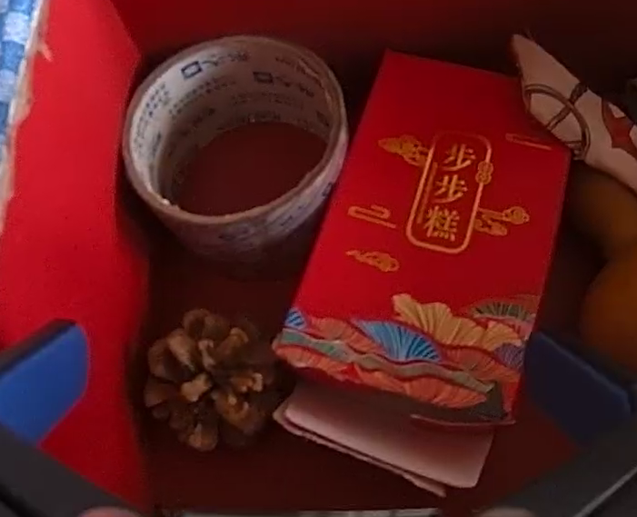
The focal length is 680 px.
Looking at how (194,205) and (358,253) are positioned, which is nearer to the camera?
(358,253)

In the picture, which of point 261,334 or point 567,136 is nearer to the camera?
point 567,136

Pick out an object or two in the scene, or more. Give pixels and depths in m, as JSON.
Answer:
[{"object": "open red cardboard box", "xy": [74, 142], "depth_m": 0.203}, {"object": "red gift packet", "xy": [437, 233], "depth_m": 0.233}, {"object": "tape roll", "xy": [234, 142], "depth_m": 0.303}, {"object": "pine cone", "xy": [212, 378], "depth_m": 0.228}]

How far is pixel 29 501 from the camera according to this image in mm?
65

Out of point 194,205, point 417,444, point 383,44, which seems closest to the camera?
point 417,444

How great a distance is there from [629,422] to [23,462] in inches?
3.00

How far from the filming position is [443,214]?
23.5cm

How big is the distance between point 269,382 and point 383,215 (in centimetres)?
7.0

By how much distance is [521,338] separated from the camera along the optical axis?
0.704ft

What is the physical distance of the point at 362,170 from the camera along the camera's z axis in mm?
242

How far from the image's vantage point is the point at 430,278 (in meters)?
0.228

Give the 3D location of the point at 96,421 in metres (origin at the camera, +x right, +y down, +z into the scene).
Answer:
(-0.070, 0.054, 0.206)

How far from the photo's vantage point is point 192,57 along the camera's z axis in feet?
0.835

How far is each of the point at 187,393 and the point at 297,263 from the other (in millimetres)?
73

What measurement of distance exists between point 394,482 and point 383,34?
0.553 feet

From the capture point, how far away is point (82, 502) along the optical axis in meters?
0.066

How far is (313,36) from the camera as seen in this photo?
25.3cm

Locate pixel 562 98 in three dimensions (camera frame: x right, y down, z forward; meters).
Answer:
(0.090, -0.057, 0.231)
